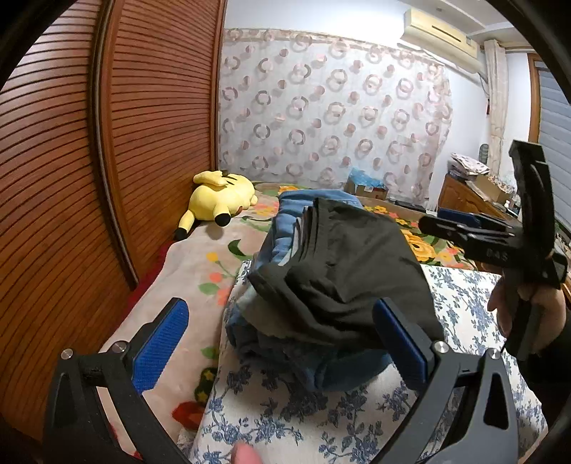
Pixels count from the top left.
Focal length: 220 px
Query: Is the yellow plush seen at (221, 196) nearer than 16 inches to the camera or not?
Result: no
Query: Need to know if the blue-flowered sheet seen at (286, 410) is further from the camera than the surface at (203, 246).
Result: no
Query: How far apart, point to point, are the blue-flowered sheet seen at (286, 410) and the dark pants seen at (357, 272)? No need to be exact.
Result: 6 inches
Query: Tell which is farther away: the surface at (406, 135) or the dark pants seen at (357, 272).
Result: the surface at (406, 135)
Query: Quick sanity check: the surface at (403, 87) more than 20 inches out from the camera?
Result: yes
Query: How far away from the viewer does the surface at (261, 430) sit? No need to be exact.
Result: 6 inches
